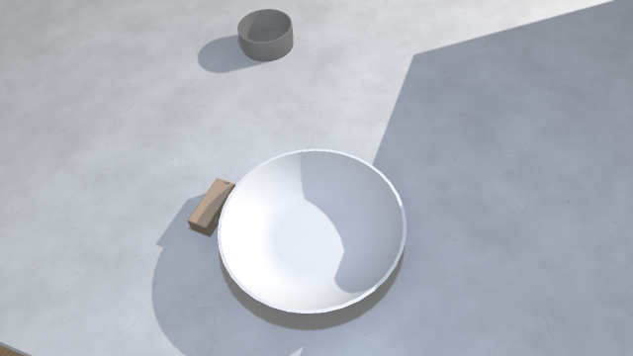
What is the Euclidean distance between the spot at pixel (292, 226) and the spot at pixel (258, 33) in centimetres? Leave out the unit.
31.4
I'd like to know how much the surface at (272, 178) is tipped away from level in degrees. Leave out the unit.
46
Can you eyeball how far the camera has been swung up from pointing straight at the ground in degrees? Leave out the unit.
36
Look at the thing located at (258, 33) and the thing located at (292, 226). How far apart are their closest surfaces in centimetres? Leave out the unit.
18.6
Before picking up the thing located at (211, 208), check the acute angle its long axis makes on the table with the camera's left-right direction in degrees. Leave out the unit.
66
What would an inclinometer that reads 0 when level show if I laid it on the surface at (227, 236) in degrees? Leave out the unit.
54
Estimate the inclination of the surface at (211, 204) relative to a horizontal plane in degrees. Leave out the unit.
0
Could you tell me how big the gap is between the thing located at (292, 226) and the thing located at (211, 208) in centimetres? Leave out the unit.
1.8
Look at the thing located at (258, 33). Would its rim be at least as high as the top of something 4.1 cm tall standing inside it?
no
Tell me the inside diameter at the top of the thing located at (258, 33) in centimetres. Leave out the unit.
6.7
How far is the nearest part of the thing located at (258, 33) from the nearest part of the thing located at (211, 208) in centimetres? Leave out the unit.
20.1
